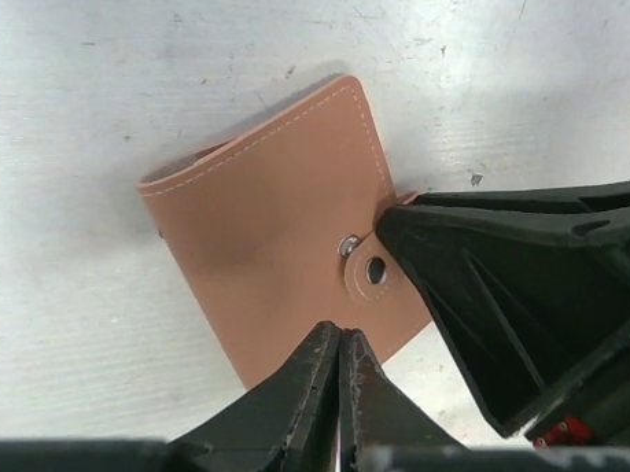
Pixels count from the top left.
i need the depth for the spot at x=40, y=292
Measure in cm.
around 18.7 centimetres
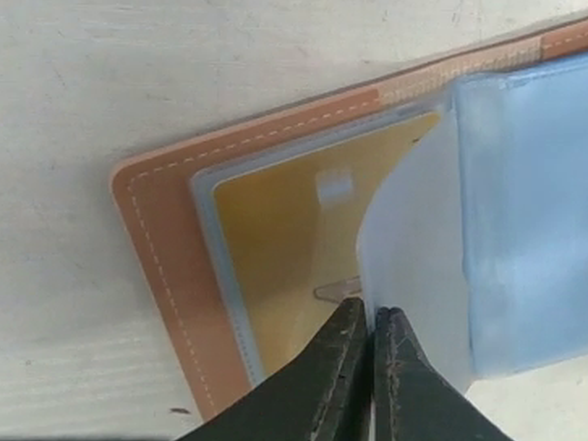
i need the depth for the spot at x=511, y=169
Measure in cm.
around 17.4 centimetres
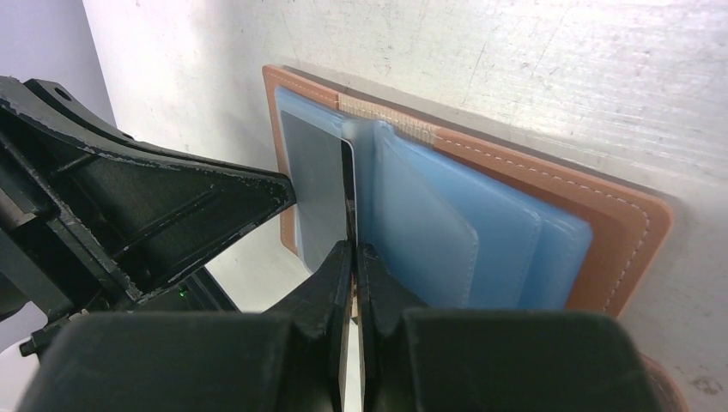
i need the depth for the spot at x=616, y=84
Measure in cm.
around 8.1 centimetres
